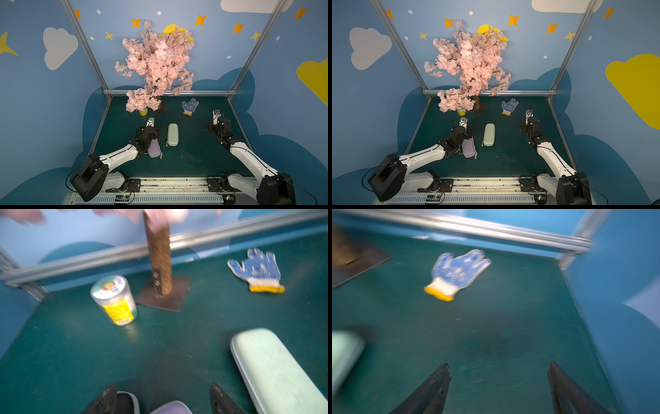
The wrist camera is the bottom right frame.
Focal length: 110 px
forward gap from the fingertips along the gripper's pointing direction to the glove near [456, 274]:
28.4 centimetres
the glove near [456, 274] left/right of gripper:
left
